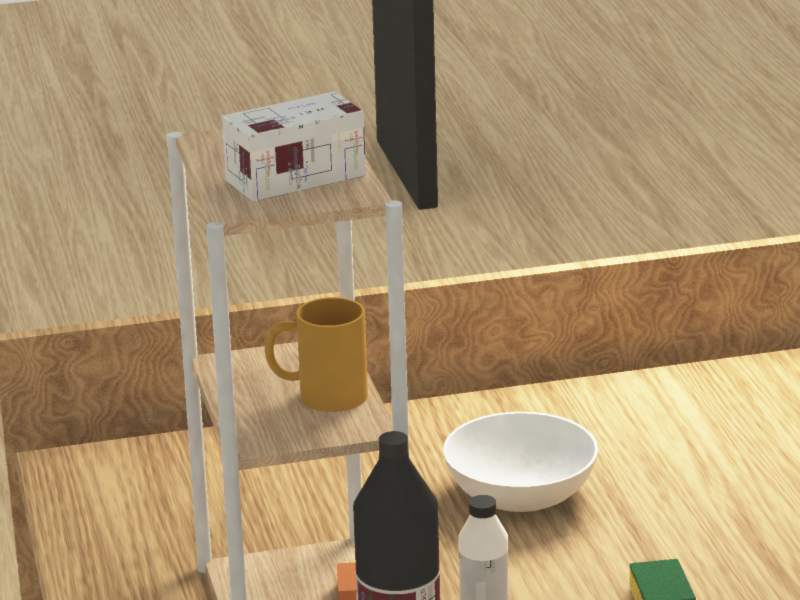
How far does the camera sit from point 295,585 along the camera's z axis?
2930mm

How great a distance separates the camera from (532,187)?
19.370 ft

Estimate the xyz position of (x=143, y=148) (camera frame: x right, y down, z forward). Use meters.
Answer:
(-0.620, -0.366, 6.186)

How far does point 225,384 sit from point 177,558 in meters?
0.47

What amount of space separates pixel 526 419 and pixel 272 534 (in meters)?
0.36

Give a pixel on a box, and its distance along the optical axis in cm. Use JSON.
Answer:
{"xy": [294, 146], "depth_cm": 258.2}

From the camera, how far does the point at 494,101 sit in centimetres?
640.4

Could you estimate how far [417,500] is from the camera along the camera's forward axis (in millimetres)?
2621

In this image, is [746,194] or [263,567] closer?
[263,567]

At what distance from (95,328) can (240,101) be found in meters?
3.24

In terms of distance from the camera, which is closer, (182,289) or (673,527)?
(182,289)

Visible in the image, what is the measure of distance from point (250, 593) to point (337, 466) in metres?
0.33

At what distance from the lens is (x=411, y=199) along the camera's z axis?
19.227ft

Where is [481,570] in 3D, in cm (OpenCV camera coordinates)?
(9.0, 29.9, 282.8)

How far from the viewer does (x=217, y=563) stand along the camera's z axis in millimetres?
2978

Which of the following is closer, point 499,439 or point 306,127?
point 306,127

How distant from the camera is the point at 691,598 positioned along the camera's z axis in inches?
112.01

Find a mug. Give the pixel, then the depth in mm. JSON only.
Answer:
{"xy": [327, 353], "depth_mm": 2710}

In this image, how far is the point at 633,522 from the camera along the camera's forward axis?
306.0 centimetres
